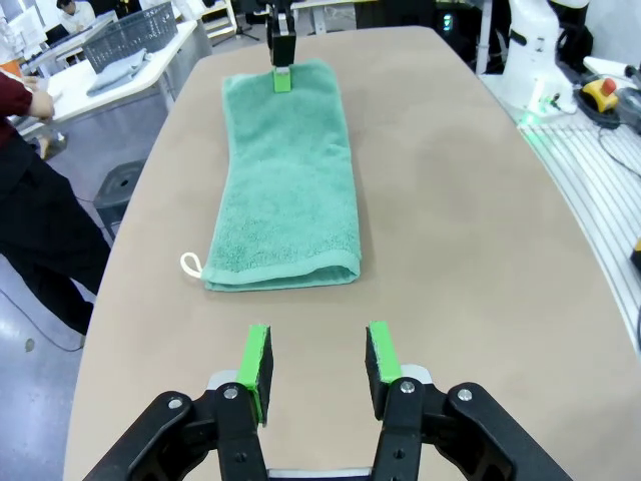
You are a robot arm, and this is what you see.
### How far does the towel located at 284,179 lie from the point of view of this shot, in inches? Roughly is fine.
18

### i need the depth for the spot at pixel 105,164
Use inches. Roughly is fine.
88

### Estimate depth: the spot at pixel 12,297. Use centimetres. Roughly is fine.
160

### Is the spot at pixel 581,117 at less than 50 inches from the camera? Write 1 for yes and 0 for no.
1

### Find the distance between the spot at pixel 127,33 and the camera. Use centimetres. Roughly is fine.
89

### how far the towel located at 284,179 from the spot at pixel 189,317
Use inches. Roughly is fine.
8

